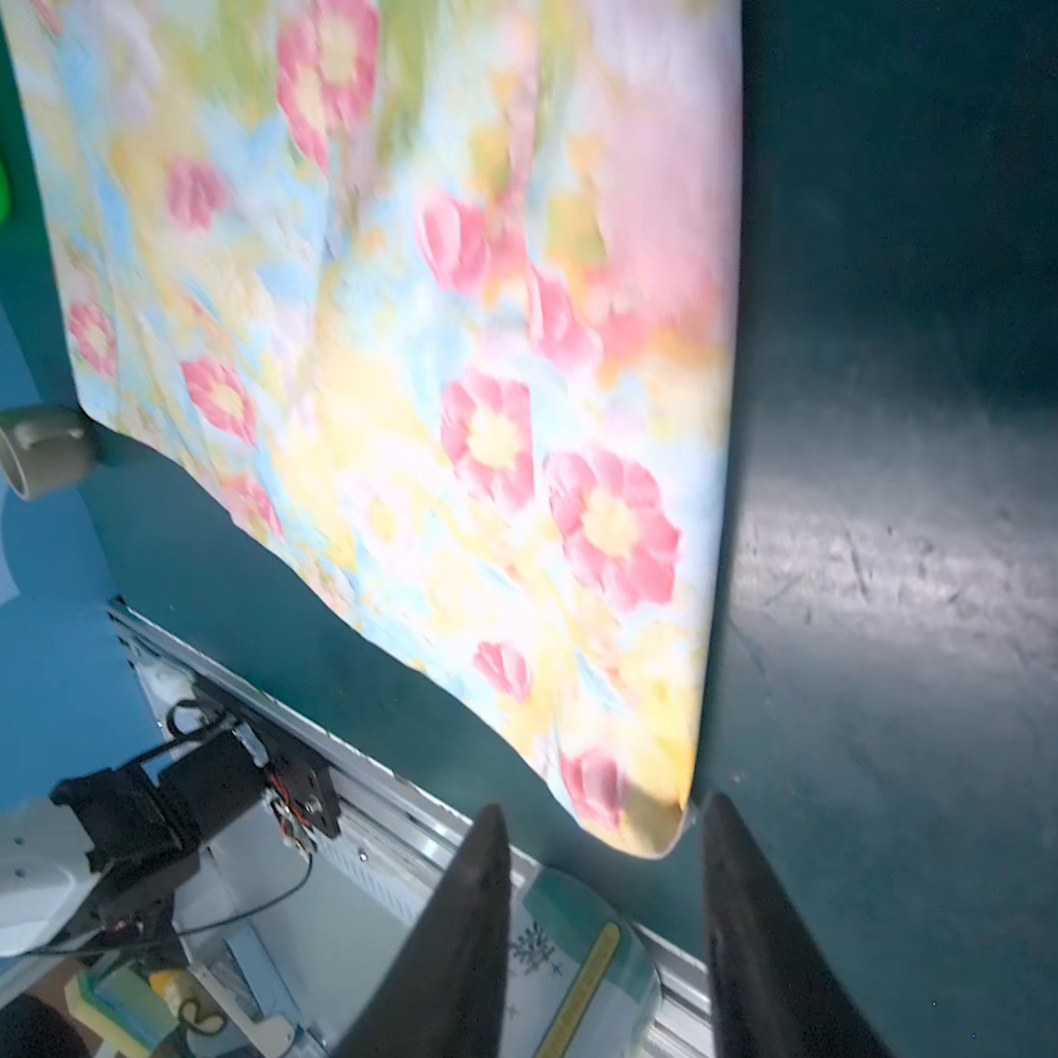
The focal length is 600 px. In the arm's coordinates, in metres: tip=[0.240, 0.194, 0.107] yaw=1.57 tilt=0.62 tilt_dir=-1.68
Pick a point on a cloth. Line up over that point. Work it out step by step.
Cloth: pixel (390, 216)
Going straight down, the gripper lands at: (784, 569)
Gap right in the image ≈ -0.127 m
Gap up in the image ≈ 0.085 m
Image right, in the arm's axes = (cos(yaw), sin(yaw)) = (cos(1.57), sin(1.57)) = (0.001, 1.000)
Image up, in the arm's axes = (-sin(yaw), cos(yaw)) = (-1.000, 0.001)
Move = gap right × image right + gap up × image up = -0.127 × (0.001, 1.000) + 0.085 × (-1.000, 0.001) = (-0.085, -0.127) m
Goal = tip + move = (0.240, 0.194) + (-0.085, -0.127) = (0.155, 0.067) m
Distance to move = √((-0.085)² + (-0.127)²) = 0.153 m
Lined up already (within 0.02 m)? 0.153 ≥ 0.02, so no
